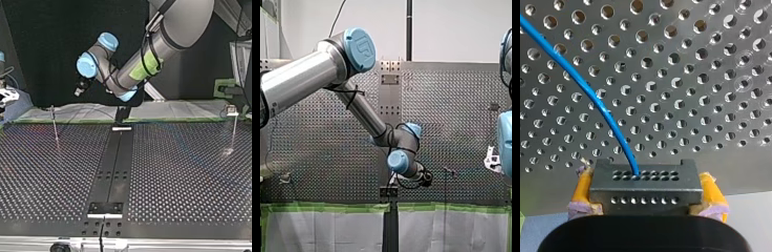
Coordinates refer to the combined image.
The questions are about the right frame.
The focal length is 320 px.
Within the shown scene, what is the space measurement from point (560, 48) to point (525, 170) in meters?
0.133

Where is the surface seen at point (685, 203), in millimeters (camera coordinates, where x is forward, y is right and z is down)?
(117, 15, 29)

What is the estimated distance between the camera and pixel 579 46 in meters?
0.228

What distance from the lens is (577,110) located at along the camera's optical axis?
260 millimetres

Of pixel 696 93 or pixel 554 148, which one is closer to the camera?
pixel 696 93

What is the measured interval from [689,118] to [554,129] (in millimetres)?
118

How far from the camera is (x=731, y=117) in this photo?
0.875ft

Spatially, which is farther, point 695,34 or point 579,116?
point 579,116

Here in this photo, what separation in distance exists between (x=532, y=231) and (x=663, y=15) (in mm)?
274

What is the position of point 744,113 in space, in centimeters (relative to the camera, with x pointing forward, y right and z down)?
(26.2, 8.1, -1.0)

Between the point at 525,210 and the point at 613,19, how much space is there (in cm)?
23.0

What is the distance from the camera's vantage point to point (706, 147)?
0.930ft

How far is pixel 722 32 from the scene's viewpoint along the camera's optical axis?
22.1 cm

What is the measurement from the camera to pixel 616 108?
25.9 cm

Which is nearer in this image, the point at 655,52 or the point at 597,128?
the point at 655,52

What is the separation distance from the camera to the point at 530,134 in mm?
278

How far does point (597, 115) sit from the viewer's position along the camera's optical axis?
263 millimetres
